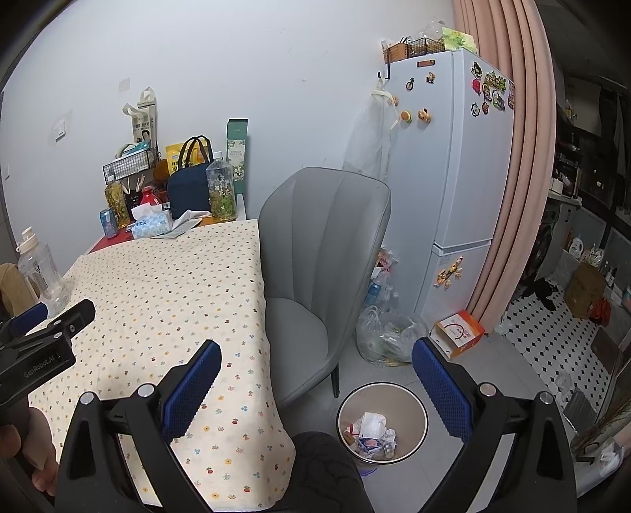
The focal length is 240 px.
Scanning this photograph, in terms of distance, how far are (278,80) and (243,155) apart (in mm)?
418

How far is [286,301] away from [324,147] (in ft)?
2.592

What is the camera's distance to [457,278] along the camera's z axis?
1.086 m

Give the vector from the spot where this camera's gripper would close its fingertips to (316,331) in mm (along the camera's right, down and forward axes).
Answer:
(5, 158, 632)

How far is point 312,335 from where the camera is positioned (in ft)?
2.449

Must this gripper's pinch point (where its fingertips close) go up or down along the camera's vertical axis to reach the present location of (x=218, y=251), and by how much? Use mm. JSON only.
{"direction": "up", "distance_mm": 84}

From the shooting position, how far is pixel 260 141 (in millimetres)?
1020

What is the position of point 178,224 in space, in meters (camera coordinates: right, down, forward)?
(-0.471, -0.160, 0.731)

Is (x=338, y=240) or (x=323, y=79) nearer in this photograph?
(x=338, y=240)

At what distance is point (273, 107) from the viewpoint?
3.103 feet

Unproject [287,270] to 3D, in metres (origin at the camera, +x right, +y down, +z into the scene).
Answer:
(-0.097, -0.002, 0.857)

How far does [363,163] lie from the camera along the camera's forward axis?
3.796ft

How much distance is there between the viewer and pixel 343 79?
0.935m

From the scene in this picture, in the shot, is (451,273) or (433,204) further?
(451,273)

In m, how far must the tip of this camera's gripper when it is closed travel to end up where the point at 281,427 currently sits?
0.231

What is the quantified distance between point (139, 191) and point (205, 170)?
399mm

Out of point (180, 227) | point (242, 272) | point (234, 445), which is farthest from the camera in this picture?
point (180, 227)

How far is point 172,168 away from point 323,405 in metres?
1.215

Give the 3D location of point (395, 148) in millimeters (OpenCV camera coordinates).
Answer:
(400, -607, 1045)

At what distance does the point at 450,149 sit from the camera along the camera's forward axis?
29.38 inches

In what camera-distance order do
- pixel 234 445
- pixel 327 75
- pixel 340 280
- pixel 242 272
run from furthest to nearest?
pixel 327 75, pixel 340 280, pixel 242 272, pixel 234 445

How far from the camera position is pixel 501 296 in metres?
1.043

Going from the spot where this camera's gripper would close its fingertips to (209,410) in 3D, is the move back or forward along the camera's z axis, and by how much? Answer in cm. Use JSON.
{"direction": "forward", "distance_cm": 11.7}

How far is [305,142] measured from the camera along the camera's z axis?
1.083 m

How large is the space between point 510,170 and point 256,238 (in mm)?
1215

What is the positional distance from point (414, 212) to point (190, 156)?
1009mm

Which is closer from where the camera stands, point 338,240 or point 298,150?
point 338,240
